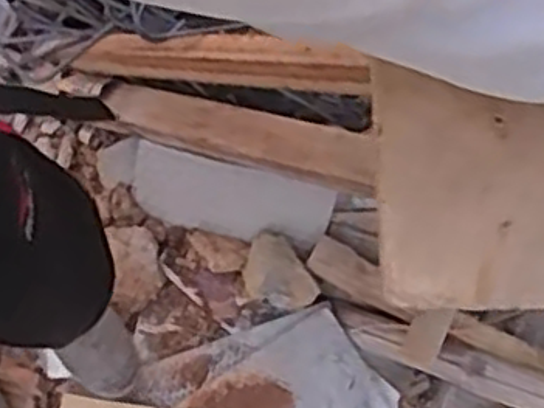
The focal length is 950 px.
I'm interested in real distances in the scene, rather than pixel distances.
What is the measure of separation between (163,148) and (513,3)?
1.079 metres

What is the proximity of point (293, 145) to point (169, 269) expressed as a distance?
35.3 centimetres

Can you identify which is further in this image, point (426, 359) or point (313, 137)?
point (426, 359)

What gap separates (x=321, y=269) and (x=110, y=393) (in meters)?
0.342

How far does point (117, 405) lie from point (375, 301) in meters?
0.399

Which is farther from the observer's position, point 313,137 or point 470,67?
point 313,137

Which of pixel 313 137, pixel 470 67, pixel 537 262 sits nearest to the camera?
pixel 470 67

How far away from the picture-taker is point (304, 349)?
4.521 feet

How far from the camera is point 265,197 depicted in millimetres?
1377

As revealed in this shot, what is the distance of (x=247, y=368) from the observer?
1.378m

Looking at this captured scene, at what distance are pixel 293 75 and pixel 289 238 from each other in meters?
0.411

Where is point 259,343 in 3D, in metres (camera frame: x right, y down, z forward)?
(-0.018, 0.203, 1.390)

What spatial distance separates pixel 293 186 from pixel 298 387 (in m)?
0.286

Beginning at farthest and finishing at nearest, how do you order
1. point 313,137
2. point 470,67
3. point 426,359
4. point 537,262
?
point 426,359, point 313,137, point 537,262, point 470,67

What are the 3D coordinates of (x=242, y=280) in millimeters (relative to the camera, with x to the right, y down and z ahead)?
(-43, 111, 1400)

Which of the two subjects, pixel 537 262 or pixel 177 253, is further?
pixel 177 253

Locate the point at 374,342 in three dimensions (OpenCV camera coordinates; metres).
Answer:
(0.148, 0.199, 1.383)

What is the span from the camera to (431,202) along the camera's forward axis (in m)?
0.409

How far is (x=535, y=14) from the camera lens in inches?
12.85

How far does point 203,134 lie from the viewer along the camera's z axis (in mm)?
1241

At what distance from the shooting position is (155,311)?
4.608 ft

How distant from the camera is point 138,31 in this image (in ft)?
3.772

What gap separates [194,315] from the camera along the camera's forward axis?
1.406 m
